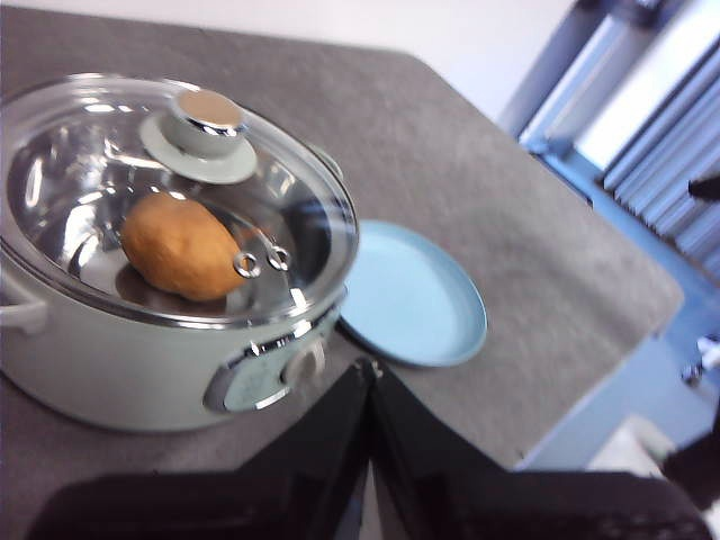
Q: Which one is deeper in the image, the brown-orange potato at (181, 245) or the steamer at (135, 338)?
A: The brown-orange potato
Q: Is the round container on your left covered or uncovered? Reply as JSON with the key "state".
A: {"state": "covered"}
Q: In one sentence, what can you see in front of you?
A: A silver pot with a clear lid and a brown-orange, potato-like item inside sits on a grey-brown surface next to a light blue plate, with dark gripper fingers at the bottom edge.
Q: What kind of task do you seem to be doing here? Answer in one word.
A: Cooking
